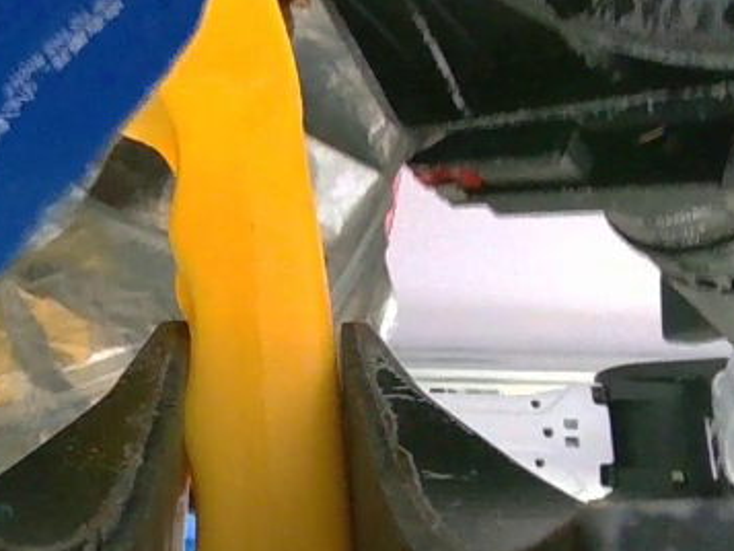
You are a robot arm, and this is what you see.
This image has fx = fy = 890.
camera range to pixel column 422, row 159 = 22.5 cm
Euclidean distance pixel column 445, row 354 to pixel column 671, row 153 = 72.5 cm
dist pixel column 258, row 13 to pixel column 44, row 292 = 7.8 cm
nearer of pixel column 258, row 13 and pixel column 667, row 134 = pixel column 258, row 13
camera-to-pixel column 445, row 354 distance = 90.9 cm
